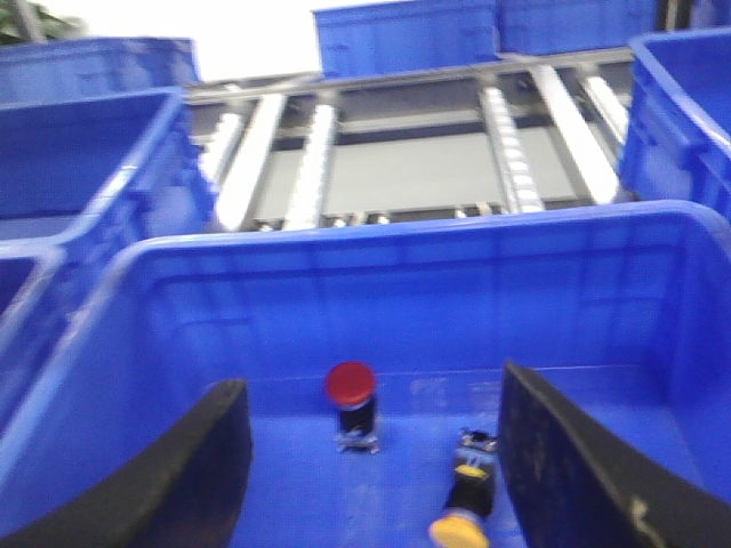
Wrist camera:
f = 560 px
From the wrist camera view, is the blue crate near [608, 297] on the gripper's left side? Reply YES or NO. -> NO.
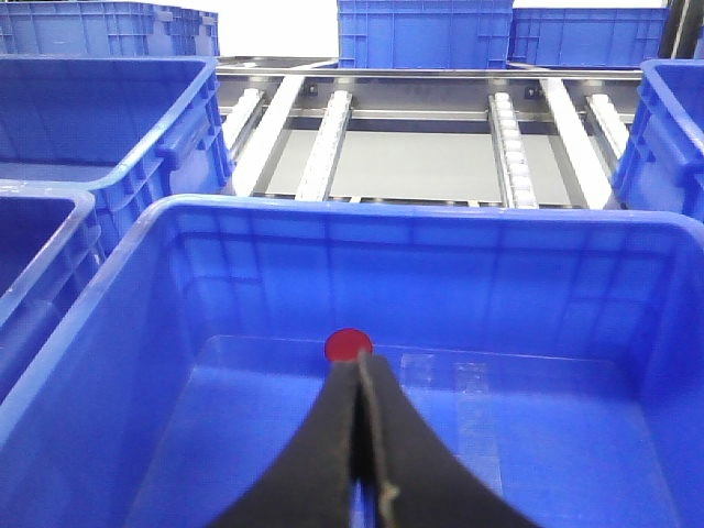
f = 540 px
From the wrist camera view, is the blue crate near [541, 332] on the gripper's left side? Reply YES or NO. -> NO.
